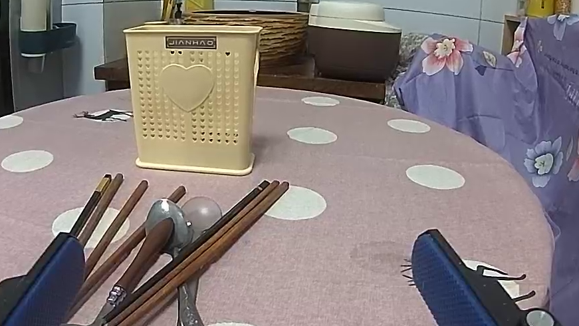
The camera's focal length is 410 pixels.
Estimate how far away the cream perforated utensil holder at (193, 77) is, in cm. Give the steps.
True size: about 15.7 cm
Opposite edges: (188, 170), (192, 26)
Size in the image = sqrt((192 - 188)^2 + (170 - 26)^2) = 144 px
Depth = focal length * true size / size in the image = 410 * 15.7 / 144 = 44.7 cm
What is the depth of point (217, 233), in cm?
31.0
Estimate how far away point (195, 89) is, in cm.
41.7
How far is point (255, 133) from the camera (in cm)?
58.0
